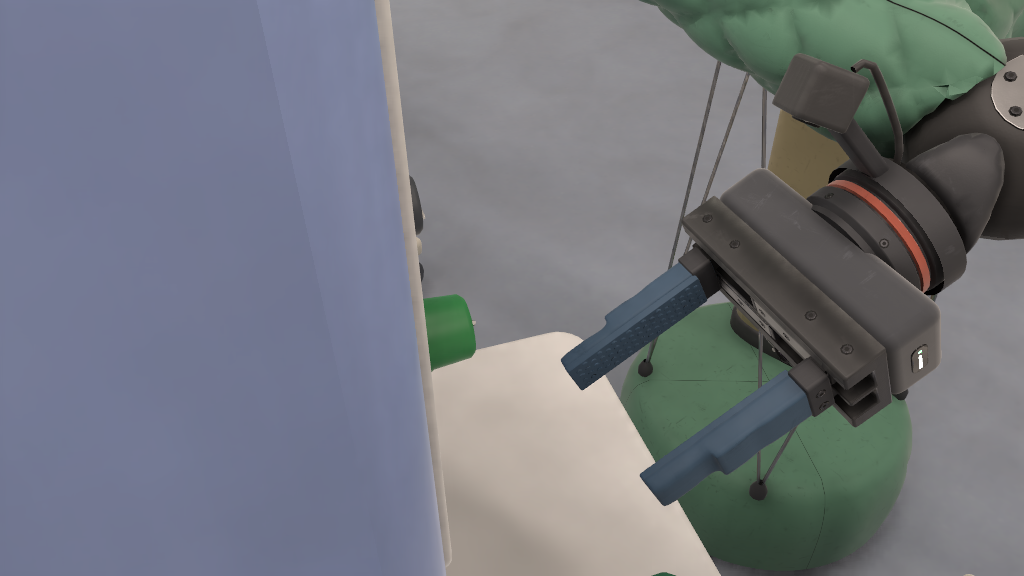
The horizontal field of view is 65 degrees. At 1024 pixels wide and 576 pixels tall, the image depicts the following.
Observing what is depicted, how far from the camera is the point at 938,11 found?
340 mm

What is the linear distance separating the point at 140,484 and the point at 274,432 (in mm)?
38

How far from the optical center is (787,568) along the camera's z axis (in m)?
1.411

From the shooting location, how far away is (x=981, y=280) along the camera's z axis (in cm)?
204.5

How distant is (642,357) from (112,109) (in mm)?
1452

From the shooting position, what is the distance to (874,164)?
1.086 feet

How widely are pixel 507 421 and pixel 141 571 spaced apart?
1.456ft

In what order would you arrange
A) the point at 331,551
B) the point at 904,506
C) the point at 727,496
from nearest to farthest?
the point at 331,551 → the point at 727,496 → the point at 904,506

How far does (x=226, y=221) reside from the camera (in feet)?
0.582

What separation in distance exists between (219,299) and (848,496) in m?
1.338

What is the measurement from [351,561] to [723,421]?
15.8cm

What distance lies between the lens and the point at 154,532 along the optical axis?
0.757ft

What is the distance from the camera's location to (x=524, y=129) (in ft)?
8.796

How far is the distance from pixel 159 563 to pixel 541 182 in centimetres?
223.5

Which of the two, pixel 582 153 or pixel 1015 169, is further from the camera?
pixel 582 153

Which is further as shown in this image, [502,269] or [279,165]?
[502,269]

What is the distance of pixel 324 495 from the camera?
0.800 ft

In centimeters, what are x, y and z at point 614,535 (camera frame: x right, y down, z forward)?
(7.4, 17.9, 58.5)

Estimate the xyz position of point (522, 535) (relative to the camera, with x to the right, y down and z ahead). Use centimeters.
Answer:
(0.8, 18.0, 58.6)

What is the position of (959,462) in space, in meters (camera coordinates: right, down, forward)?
(0.894, 0.349, 1.612)

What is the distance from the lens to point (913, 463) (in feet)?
5.287

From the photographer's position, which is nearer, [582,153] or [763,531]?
[763,531]

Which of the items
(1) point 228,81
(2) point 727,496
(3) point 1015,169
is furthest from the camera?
(2) point 727,496
